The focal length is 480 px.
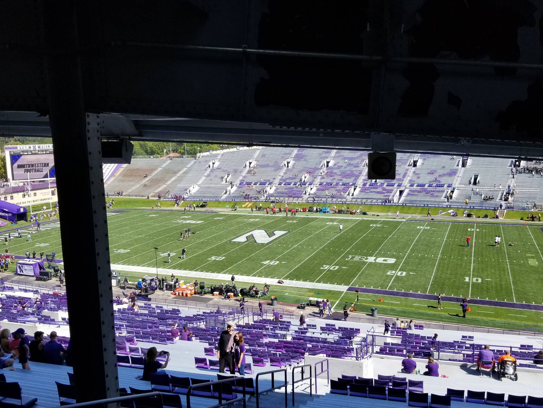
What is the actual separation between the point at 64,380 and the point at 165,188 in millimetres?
69372

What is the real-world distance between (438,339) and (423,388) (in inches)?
332

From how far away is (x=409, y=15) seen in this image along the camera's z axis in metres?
5.25

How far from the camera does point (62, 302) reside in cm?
2387

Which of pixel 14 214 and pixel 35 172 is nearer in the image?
pixel 14 214

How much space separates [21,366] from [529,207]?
5495cm

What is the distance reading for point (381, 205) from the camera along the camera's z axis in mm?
59164

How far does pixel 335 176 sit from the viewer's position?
71256 millimetres

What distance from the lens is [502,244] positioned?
37.9 m

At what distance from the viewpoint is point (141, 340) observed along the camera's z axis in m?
16.9

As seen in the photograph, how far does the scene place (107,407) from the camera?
5305 mm

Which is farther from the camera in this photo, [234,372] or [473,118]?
[234,372]

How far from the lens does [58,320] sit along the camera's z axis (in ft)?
65.3

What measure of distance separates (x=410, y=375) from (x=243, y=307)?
12661mm

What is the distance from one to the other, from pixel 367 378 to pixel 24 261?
91.8ft

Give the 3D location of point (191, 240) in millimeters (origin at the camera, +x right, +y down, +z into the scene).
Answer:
(-6934, 3132, 41973)

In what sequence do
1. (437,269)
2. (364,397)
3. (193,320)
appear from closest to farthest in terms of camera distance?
(364,397), (193,320), (437,269)

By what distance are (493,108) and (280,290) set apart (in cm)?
2382

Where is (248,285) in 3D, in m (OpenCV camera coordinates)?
(-1.38, 4.92, 29.16)

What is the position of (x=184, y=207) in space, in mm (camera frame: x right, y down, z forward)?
(-11204, 467, 62409)

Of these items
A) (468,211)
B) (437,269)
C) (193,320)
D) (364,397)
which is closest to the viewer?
(364,397)

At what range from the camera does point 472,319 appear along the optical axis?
76.1ft

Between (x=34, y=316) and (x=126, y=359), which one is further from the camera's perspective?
(x=34, y=316)
